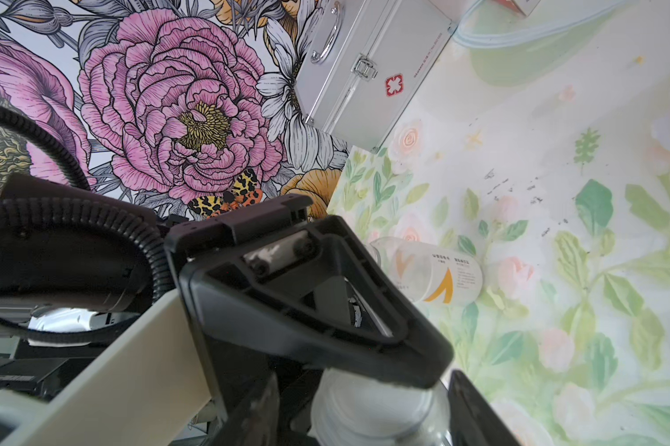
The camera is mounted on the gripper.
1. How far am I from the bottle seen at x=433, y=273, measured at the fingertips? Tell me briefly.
Roughly 9.3 inches.
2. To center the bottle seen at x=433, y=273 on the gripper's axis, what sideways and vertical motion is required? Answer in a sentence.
Move the gripper 2.9 inches to the right and 4.3 inches down.
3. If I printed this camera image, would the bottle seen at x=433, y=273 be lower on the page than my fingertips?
No.
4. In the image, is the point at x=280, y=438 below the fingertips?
Yes.
